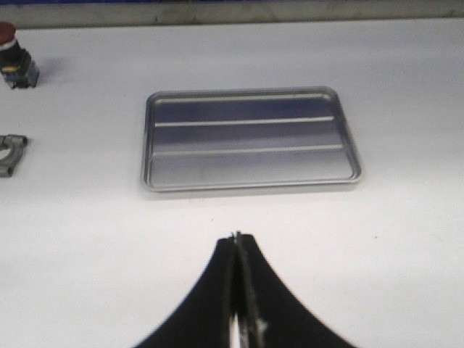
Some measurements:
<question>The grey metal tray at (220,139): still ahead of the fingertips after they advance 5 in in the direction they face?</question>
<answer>yes</answer>
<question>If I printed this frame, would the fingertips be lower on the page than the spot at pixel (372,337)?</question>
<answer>No.</answer>
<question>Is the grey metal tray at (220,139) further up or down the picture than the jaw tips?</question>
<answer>The grey metal tray at (220,139) is further up in the picture.</answer>
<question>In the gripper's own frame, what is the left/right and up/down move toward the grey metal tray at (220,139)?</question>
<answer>It's 0.7 in to the left and 1.8 in down in the gripper's frame.</answer>
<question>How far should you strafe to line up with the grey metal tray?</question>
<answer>That's 0.7 in to the left.</answer>
